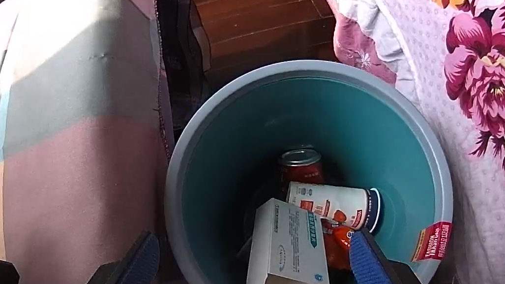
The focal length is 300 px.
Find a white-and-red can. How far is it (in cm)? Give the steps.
Position in the image: (333, 206)
Opposite edges: (331, 227), (335, 186)
Size in the image = √((335 - 331)² + (227 - 186)²) = 41 px
Actual size ≈ 4.9 cm
Depth = focal length × actual size / size in the image = 300 × 4.9 / 41 = 35.9 cm
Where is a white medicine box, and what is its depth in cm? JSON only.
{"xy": [289, 258], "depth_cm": 26.3}
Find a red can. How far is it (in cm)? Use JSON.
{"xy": [301, 164], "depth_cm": 37.3}
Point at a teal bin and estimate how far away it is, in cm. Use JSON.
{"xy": [205, 154], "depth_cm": 27.6}
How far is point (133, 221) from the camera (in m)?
0.198
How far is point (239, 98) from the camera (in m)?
0.268
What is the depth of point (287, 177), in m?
0.378
